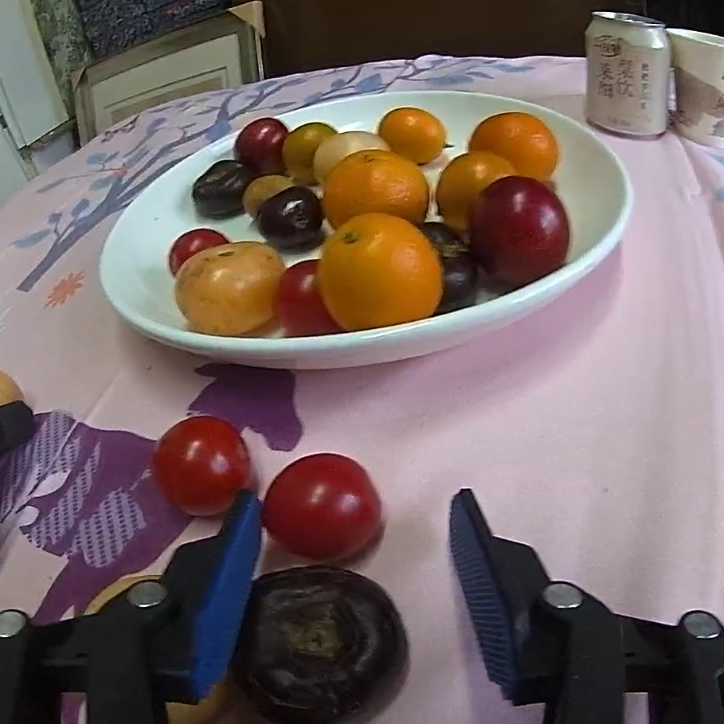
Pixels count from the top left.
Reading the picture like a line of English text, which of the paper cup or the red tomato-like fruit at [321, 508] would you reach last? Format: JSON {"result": "the paper cup"}
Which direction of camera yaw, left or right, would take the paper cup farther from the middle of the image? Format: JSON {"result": "left"}
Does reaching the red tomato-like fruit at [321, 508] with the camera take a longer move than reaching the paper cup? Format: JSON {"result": "no"}
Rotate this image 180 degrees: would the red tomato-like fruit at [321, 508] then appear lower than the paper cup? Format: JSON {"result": "no"}
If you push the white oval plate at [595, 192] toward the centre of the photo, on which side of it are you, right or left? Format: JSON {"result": "right"}
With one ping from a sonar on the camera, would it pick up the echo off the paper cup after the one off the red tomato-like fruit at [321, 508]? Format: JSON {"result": "yes"}
